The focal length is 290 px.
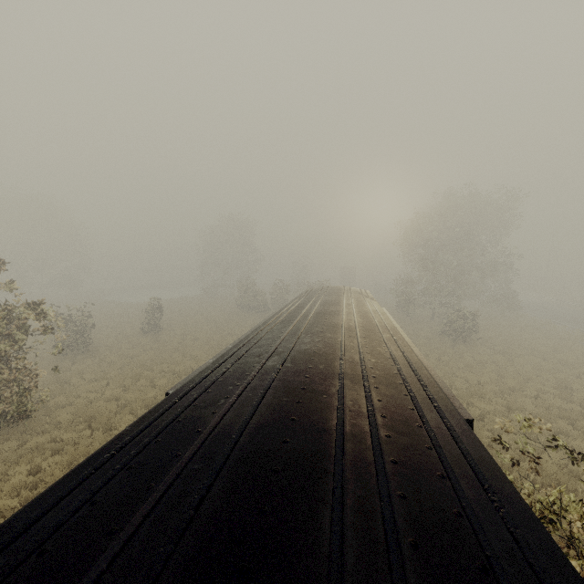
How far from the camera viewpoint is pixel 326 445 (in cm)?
233

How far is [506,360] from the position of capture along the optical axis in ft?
62.4

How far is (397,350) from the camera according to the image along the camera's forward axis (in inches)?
208

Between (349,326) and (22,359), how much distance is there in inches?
436

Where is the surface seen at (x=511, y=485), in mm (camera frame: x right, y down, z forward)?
(1654, 1462, 2201)

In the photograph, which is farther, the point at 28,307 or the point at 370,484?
the point at 28,307

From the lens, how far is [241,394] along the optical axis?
331cm

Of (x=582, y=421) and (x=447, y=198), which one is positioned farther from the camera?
(x=447, y=198)

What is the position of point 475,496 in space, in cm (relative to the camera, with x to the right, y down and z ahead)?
(128, 143, 203)

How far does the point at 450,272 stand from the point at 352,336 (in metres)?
27.4

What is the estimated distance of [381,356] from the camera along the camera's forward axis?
4781 mm

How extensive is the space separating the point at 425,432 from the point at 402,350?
2631 millimetres

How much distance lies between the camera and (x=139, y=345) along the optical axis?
23656 millimetres

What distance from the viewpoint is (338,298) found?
10.9 meters

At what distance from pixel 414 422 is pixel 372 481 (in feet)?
3.58

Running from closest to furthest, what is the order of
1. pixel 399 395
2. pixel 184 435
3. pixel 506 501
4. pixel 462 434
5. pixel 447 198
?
pixel 506 501 < pixel 184 435 < pixel 462 434 < pixel 399 395 < pixel 447 198

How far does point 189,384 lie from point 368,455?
8.63 feet

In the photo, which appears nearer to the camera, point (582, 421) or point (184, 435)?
point (184, 435)

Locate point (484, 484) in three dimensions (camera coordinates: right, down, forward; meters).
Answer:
(1.41, 1.41, 2.13)

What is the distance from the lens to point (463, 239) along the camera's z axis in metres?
27.7

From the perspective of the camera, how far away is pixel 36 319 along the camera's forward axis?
1031cm

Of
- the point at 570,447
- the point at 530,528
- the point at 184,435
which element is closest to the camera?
the point at 530,528
